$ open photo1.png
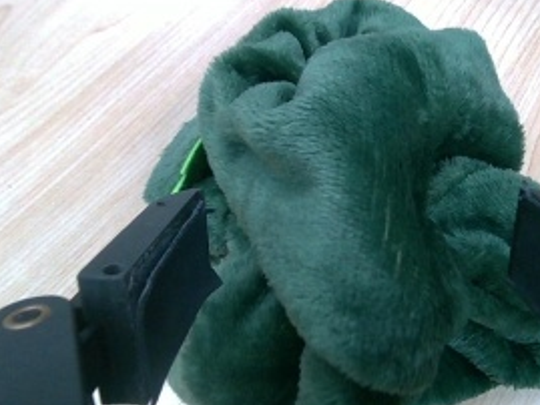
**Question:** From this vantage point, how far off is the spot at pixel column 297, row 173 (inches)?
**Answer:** 3.5 in.

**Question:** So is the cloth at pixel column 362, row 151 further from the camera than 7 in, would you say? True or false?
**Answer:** False.

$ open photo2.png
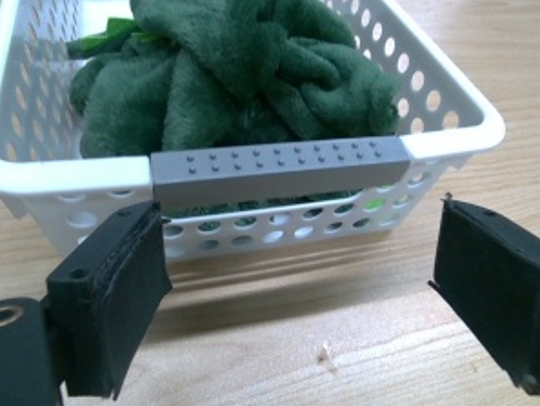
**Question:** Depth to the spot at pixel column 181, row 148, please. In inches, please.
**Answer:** About 5.5 in from the camera.

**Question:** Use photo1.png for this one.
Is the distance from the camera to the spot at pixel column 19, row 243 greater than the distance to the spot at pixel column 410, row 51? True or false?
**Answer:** True.

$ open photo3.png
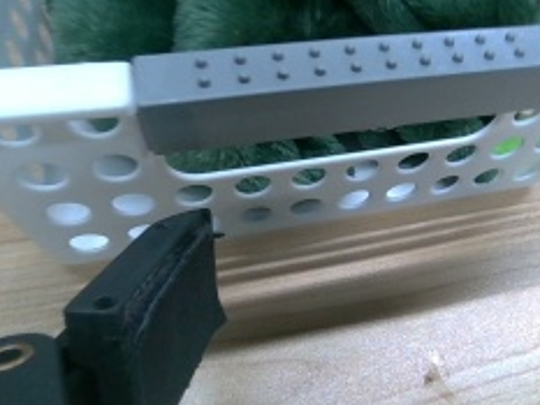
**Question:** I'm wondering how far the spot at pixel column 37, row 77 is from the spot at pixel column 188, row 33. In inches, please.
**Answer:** Around 1.6 in.

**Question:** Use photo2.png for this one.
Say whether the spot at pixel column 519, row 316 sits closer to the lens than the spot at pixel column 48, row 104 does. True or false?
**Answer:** True.

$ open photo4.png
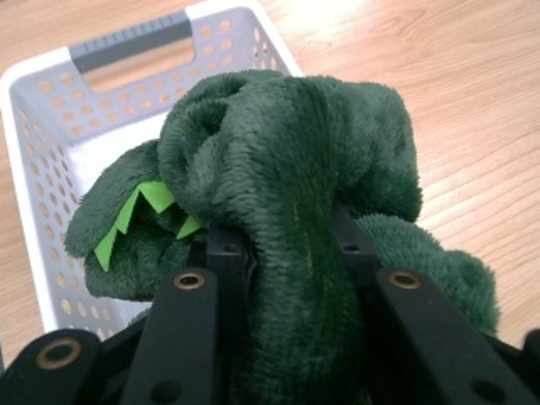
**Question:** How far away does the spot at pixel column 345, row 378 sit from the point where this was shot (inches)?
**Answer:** It's about 2.8 in away.

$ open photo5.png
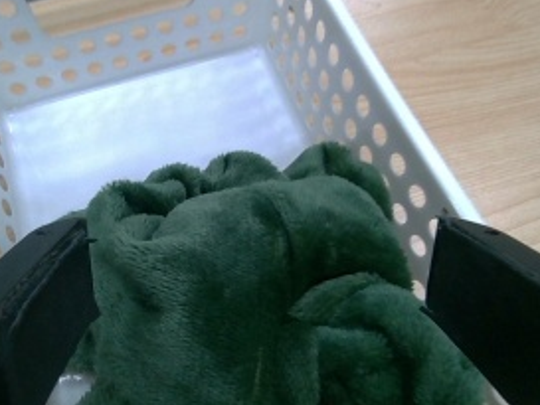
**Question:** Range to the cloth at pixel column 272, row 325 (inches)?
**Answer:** I'd estimate 4.5 in.

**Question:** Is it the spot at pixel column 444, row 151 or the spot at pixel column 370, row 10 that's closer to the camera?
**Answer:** The spot at pixel column 444, row 151, by the look of it.

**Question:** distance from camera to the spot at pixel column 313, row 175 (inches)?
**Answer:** Its depth is about 7.3 in.

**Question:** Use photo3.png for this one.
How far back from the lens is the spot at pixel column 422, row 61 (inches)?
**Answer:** It's 3.4 in away.

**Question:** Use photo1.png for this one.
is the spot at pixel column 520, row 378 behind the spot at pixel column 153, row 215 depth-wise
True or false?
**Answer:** True.

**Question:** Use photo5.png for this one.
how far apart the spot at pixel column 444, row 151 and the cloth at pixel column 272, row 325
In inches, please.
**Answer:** Just about 6.8 in.

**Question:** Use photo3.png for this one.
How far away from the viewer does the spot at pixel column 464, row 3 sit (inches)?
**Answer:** Its depth is about 5.2 in.

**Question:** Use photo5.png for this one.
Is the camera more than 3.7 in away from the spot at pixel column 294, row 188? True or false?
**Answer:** True.

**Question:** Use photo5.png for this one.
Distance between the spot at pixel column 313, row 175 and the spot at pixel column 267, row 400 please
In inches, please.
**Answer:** About 4.0 in apart.

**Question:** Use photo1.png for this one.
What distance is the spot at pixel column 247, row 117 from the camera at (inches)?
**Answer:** It's about 3.4 in away.

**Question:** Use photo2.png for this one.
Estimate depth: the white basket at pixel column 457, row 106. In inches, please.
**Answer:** 6.3 in.

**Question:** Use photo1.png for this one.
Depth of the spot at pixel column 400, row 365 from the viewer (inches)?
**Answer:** The depth is 3.3 in.

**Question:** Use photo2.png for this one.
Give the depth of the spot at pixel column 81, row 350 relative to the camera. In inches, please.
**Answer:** Somewhere near 2.6 in.

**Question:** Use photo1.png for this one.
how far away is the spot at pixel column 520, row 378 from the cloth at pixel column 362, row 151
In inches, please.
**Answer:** Looks like 4.1 in.

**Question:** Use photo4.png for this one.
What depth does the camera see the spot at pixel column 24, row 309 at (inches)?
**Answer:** It's roughly 8.9 in from the lens.

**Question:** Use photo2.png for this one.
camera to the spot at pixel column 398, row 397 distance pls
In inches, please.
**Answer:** Roughly 6.0 in.

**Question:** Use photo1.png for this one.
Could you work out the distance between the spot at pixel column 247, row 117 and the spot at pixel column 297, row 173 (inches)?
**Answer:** Somewhere around 0.6 in.

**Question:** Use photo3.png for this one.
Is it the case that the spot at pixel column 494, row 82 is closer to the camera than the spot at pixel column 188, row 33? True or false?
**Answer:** True.

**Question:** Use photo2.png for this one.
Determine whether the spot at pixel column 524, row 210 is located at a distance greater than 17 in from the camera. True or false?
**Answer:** False.

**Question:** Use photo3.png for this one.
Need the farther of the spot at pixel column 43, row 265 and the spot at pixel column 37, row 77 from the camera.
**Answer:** The spot at pixel column 43, row 265, by depth.

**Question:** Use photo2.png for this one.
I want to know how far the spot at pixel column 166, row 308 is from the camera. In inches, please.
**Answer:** Roughly 6.3 in from the viewpoint.

